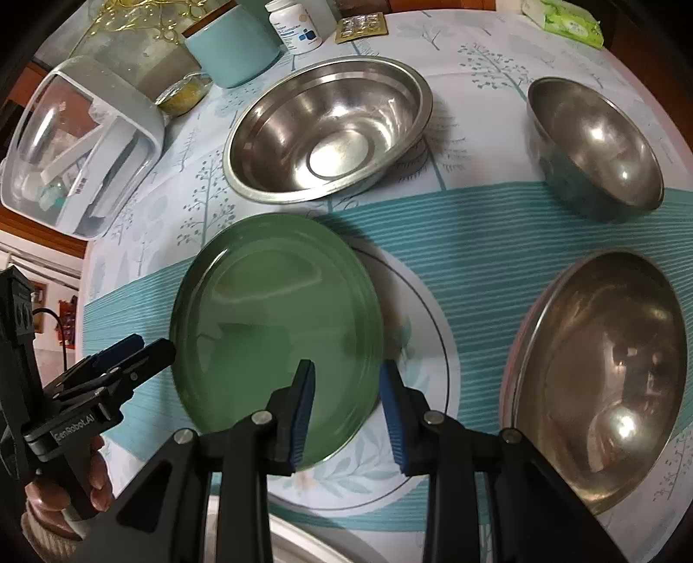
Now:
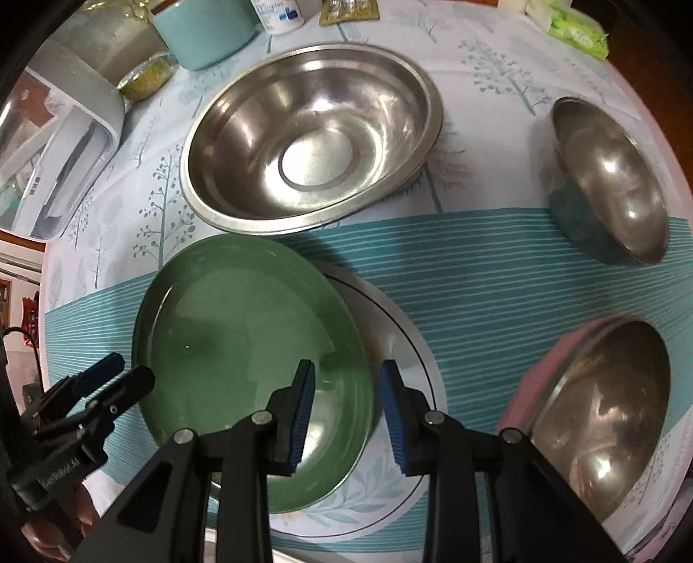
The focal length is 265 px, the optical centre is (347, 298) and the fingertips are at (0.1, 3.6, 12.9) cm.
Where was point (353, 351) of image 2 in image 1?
[371, 315]
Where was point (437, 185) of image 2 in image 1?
[441, 168]
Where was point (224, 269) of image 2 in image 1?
[260, 247]
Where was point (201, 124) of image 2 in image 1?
[240, 127]
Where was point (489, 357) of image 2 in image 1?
[496, 315]
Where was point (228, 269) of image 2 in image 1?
[264, 247]
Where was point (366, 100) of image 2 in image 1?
[375, 103]
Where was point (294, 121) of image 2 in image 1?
[319, 126]
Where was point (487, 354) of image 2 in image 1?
[494, 312]
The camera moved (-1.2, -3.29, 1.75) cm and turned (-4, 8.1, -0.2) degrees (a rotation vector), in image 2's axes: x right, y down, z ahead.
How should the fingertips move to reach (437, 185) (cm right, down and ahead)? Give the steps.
Match in image 1: (441, 168)
Lens distortion: too large to triangulate
Depth ≈ 14.4 cm
Right of the camera ≈ 5.5 cm
Down from the camera ≈ -6.9 cm
Offset = (right, down, depth) - fingertips = (5.5, -6.9, 14.4) - (0.1, 3.6, 12.9) = (5.4, -10.5, 1.5) cm
If I closed now, would that point be between the fingertips? no
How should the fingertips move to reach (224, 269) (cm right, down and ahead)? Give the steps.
Match in image 1: (260, 247)
Lens distortion: small
Corrected for the turn = (260, 247) rotated by (4, -8.1, 0.2) degrees = (214, 223)
Disparity in y = 223 - 269 = -46 px
Pixels from centre = 223 - 298 = -75 px
Depth = (focal length × move down - pixels from centre × move ahead) / disparity = (265 × (-3.29) - (-75) × 1.75) / (-46) = (-871.85 - (-131.25)) / (-46) = -740.6 / (-46) = 16.1 cm
Right of the camera ≈ -8.1 cm
Down from the camera ≈ -1.9 cm
Offset = (right, down, depth) - fingertips = (-8.1, -1.9, 16.1) - (0.1, 3.6, 12.9) = (-8.2, -5.5, 3.2) cm
If I closed now, would that point be between the fingertips? no
